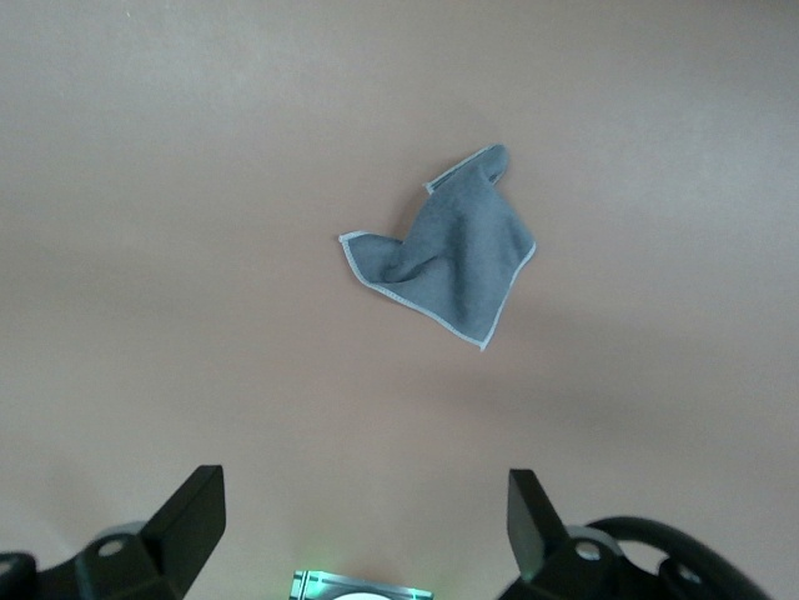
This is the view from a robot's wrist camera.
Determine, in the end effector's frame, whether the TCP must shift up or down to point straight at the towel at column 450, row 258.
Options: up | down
up
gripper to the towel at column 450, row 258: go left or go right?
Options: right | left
right
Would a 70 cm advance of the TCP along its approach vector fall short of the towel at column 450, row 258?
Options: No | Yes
No
